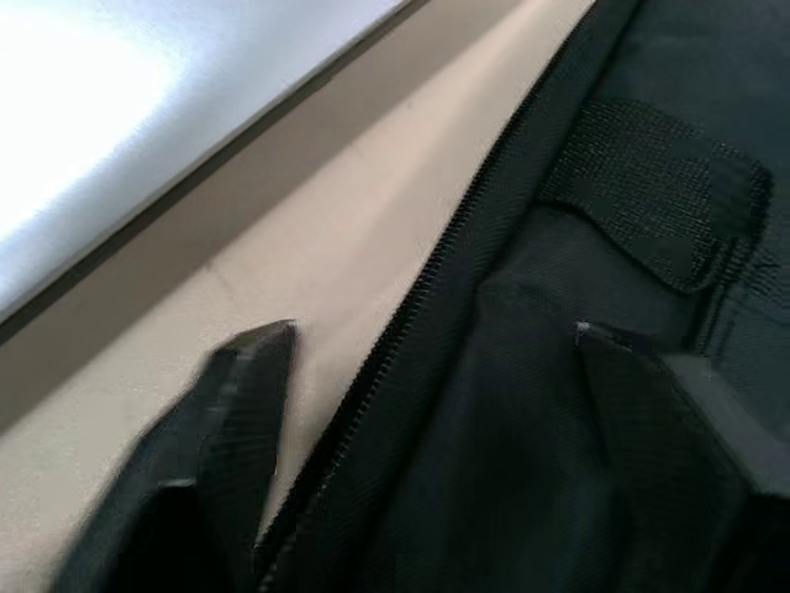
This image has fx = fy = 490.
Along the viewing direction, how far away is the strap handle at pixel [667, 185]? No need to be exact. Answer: 5 inches
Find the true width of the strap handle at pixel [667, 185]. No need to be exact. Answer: 2 inches
